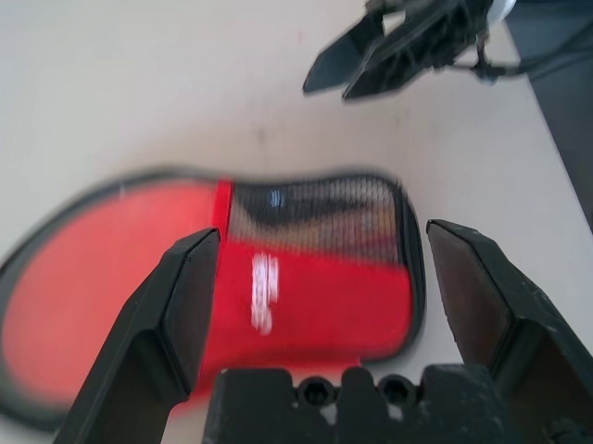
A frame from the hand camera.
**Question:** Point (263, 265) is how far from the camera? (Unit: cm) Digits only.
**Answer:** 19.9

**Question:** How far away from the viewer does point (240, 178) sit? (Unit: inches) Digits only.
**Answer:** 11.1

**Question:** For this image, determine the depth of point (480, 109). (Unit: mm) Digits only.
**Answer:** 301

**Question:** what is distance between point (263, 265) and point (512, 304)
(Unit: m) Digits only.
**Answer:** 0.140

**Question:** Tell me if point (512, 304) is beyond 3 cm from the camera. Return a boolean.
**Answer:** True

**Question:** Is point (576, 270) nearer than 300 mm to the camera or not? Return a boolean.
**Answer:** True

